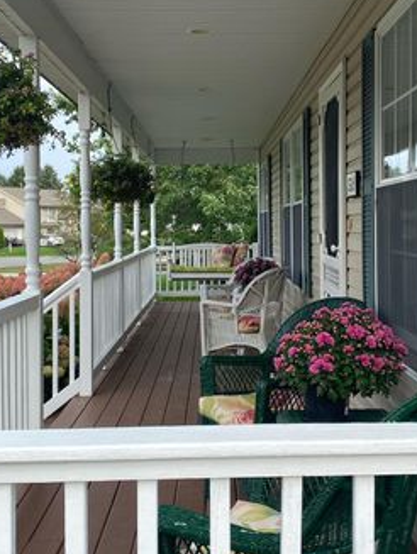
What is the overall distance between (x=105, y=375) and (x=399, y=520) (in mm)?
4695

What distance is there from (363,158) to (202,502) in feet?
6.27

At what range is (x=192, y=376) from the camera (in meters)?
6.09

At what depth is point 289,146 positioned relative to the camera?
305 inches

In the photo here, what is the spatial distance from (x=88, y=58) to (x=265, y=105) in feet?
9.37

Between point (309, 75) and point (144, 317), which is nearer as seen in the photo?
point (309, 75)

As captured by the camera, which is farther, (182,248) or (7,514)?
(182,248)

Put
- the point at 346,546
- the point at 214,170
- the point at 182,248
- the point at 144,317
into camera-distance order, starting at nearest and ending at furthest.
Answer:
the point at 346,546 → the point at 144,317 → the point at 182,248 → the point at 214,170

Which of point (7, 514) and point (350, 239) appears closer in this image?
point (7, 514)

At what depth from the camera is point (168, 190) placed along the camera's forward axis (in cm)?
2466

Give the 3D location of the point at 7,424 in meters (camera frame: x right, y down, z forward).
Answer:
(-0.96, 0.70, 3.60)

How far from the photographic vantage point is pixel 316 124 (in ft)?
18.8

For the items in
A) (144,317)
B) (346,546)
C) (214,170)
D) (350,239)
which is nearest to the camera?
(346,546)

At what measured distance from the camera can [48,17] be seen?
4.10 m

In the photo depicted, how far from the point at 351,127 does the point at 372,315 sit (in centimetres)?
145

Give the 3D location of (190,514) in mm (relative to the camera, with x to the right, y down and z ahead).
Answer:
(-37, 500, 1600)

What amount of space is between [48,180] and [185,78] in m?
10.2

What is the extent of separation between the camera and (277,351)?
3.26m

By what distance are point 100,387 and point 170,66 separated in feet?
8.65

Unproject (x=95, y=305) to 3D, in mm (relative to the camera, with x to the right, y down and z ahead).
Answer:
(-916, 226, 6027)

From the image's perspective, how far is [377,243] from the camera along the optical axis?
3623mm

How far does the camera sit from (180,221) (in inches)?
991

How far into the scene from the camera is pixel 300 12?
14.3ft
